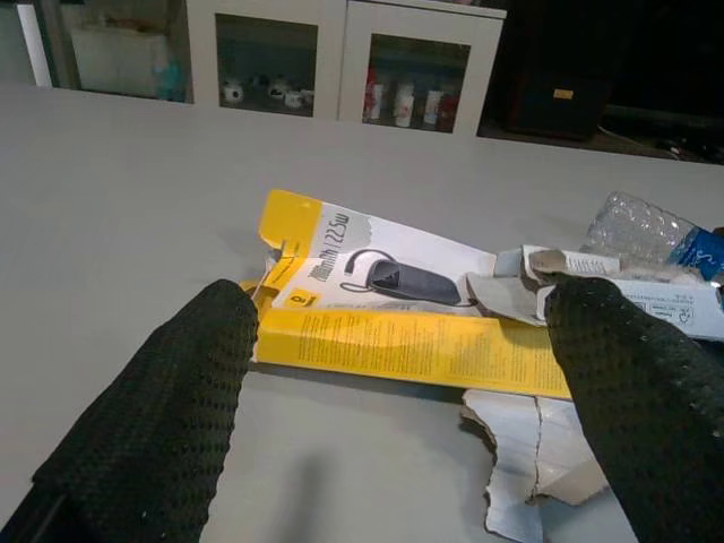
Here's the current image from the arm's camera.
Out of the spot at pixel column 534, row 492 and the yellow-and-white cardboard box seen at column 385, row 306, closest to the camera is the spot at pixel column 534, row 492.
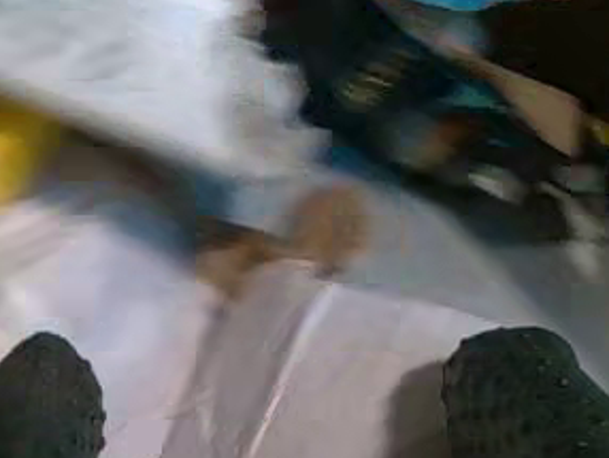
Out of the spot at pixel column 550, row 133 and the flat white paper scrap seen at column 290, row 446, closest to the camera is the flat white paper scrap seen at column 290, row 446.
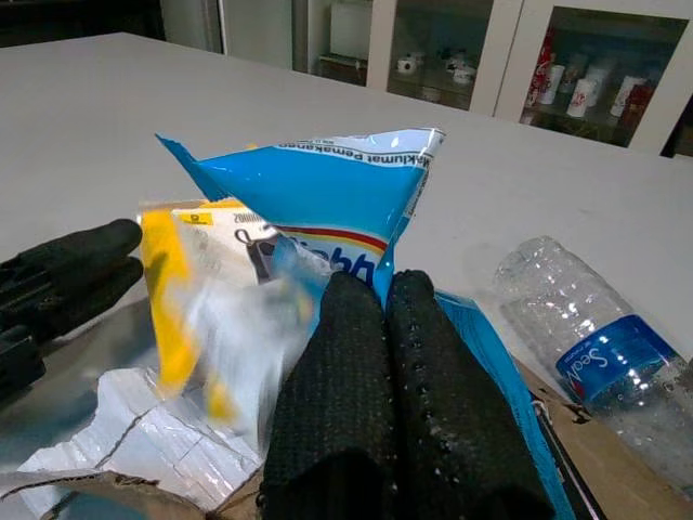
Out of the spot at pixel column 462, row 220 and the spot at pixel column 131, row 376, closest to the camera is the spot at pixel column 131, row 376.
